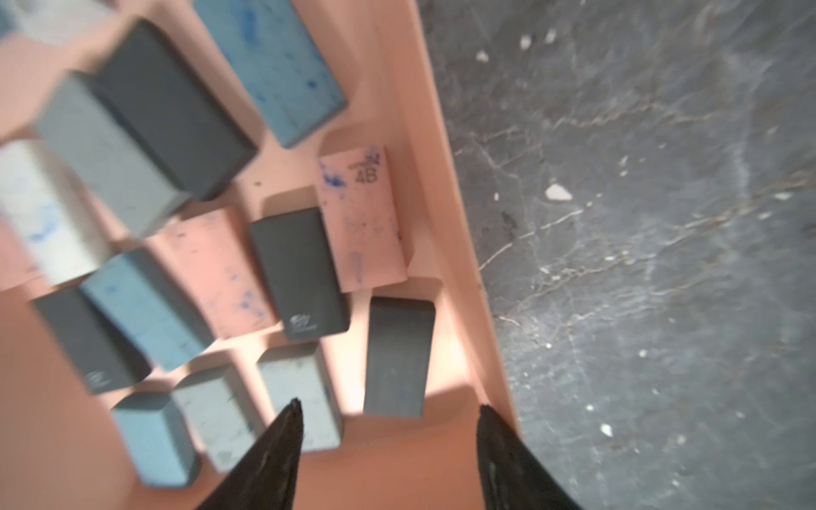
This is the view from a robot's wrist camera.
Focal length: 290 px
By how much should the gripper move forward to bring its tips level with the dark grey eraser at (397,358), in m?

0.025 metres

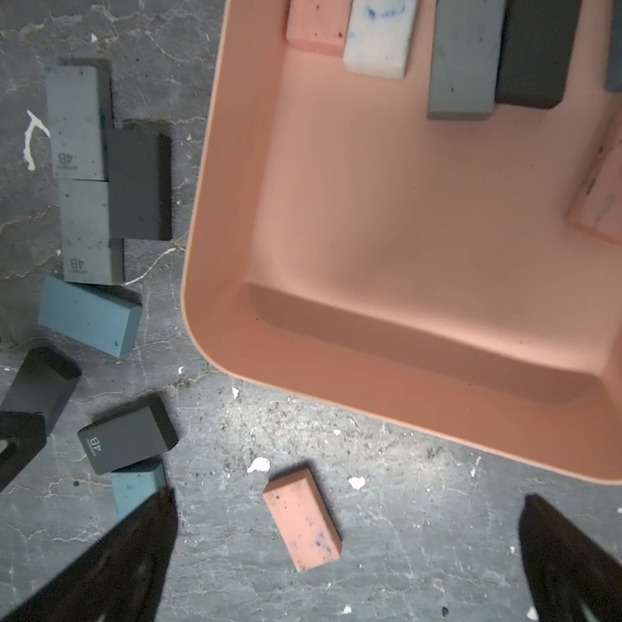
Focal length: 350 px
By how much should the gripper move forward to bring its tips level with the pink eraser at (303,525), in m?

0.051 metres

